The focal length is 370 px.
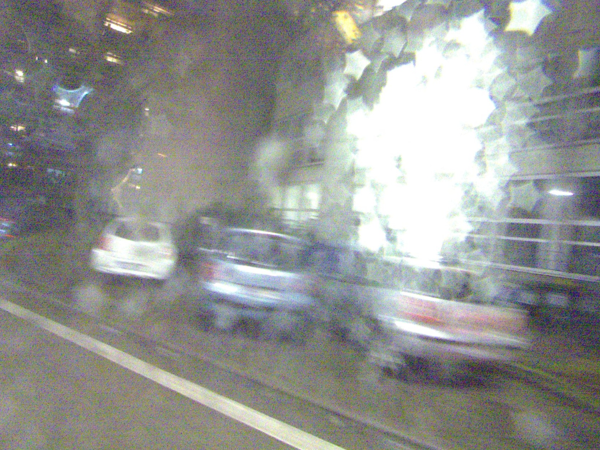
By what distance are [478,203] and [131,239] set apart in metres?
13.3

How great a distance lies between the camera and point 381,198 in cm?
1721

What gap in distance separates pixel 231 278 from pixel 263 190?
63.0ft

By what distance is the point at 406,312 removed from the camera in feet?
14.5

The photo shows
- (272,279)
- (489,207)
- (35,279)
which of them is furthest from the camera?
(489,207)

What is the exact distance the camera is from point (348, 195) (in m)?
18.7

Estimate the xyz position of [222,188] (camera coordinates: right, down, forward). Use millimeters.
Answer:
(-4756, -2168, 22366)

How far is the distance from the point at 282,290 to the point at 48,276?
507cm

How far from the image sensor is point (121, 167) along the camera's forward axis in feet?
83.3

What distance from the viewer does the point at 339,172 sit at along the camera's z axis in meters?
18.3

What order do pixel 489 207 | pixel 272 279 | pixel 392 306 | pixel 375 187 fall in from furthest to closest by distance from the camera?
1. pixel 375 187
2. pixel 489 207
3. pixel 272 279
4. pixel 392 306

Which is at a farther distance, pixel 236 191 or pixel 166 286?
pixel 236 191

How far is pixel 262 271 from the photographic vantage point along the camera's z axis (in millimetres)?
5163

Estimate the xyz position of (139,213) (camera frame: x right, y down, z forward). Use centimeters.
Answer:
(-871, -58, 1965)

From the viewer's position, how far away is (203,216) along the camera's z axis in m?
14.2

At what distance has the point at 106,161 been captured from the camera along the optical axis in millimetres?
34863

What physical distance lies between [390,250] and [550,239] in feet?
15.7

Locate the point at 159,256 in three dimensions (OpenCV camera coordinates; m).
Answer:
(-3.12, 0.67, 8.06)

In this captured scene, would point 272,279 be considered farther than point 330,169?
No

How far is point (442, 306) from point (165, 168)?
18.9 m

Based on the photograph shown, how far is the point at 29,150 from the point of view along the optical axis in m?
26.1

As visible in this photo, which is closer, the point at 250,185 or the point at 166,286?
the point at 166,286

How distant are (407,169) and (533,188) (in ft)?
15.0
